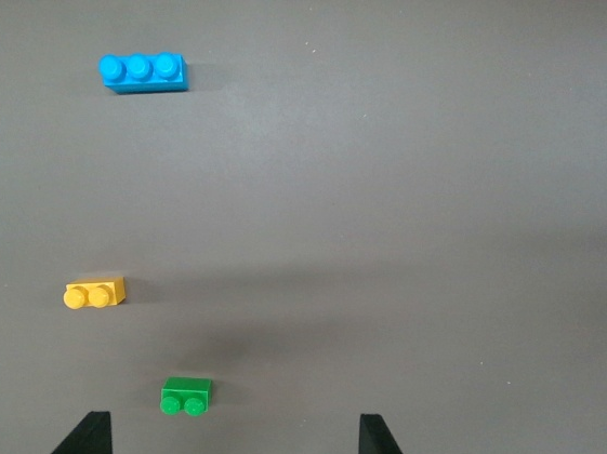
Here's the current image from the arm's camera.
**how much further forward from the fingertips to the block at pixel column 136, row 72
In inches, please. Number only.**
13.3

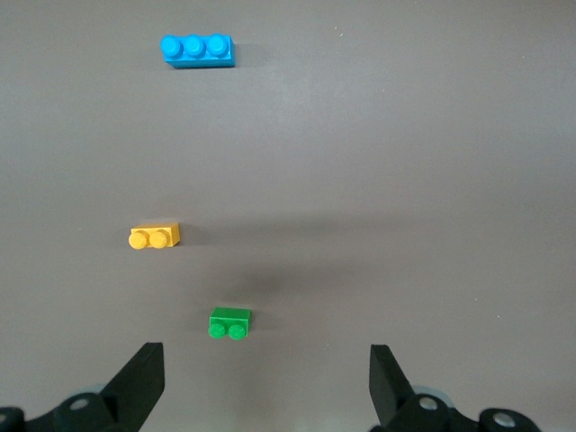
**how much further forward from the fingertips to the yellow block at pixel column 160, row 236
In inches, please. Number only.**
14.2

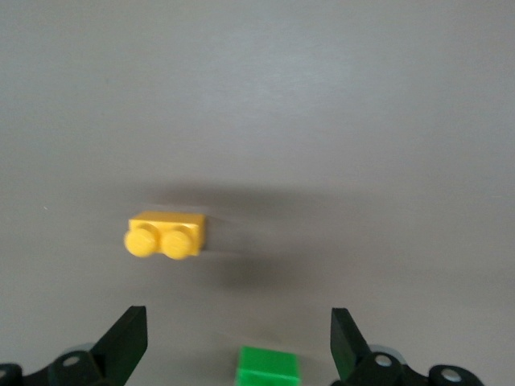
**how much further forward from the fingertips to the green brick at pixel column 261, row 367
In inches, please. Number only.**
5.8

